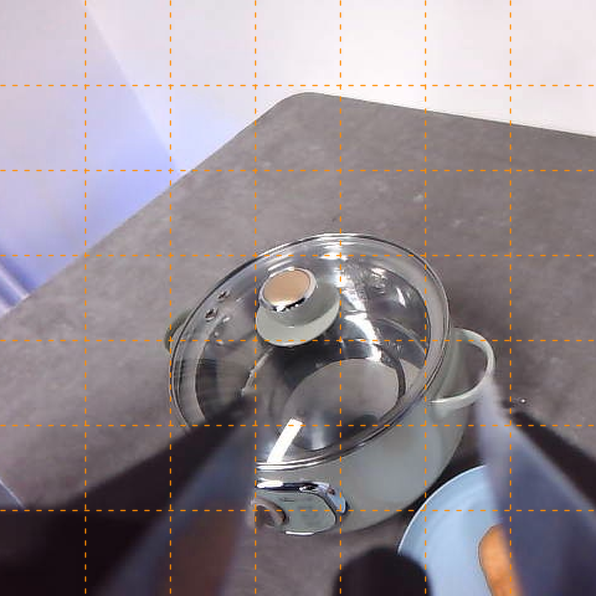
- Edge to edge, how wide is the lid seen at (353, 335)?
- I'd estimate 23.4 centimeters.
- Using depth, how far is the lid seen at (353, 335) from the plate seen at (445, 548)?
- Approximately 21.5 centimeters.
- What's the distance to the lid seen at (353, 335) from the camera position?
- Around 56.9 centimeters.
